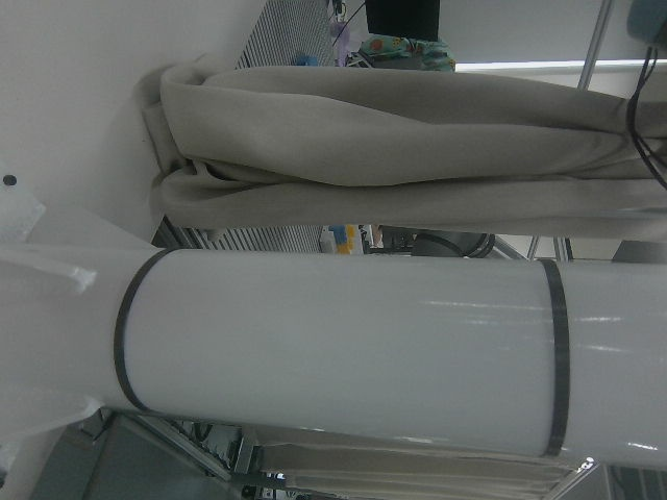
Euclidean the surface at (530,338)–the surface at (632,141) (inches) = 20
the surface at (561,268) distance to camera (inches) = 12
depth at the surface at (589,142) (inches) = 25
